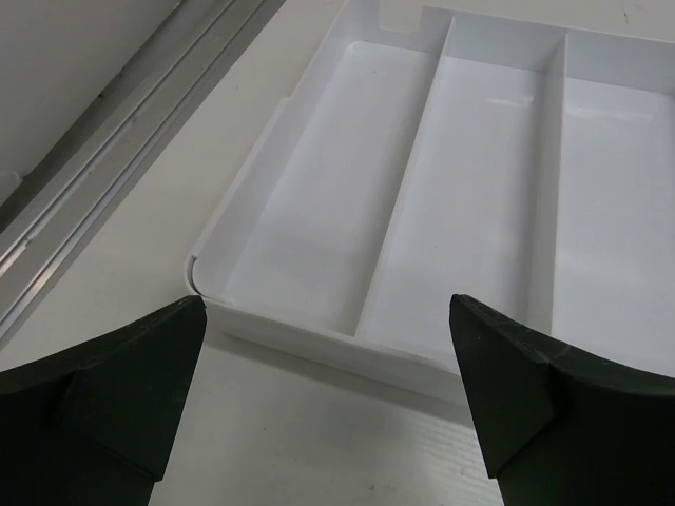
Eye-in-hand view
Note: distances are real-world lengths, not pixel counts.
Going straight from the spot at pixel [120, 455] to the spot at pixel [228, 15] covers 16 inches.
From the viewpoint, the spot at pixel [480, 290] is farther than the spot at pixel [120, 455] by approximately 5 inches.
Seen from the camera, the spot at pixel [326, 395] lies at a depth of 8 inches.
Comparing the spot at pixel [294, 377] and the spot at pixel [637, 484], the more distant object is the spot at pixel [294, 377].
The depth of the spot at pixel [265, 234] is 9 inches.
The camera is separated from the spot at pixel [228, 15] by 15 inches.
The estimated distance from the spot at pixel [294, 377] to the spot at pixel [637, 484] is 6 inches.
